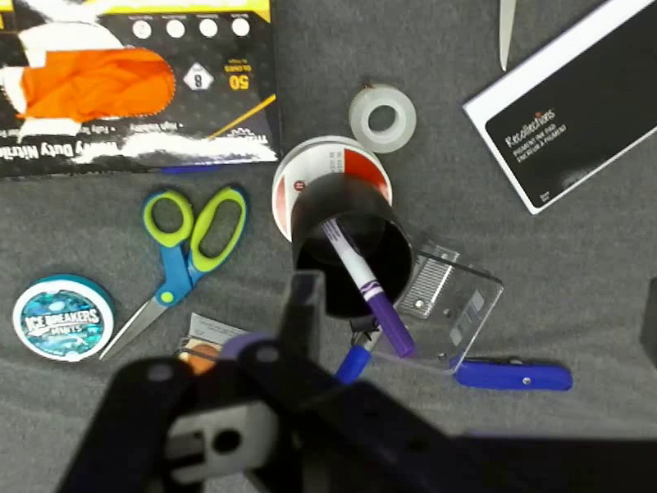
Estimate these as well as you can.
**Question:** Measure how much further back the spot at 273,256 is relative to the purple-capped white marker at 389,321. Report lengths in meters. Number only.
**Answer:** 0.165

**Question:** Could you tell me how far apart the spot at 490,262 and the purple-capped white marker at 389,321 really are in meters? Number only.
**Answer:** 0.211

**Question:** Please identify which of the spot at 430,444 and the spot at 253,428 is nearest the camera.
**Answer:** spot at 430,444

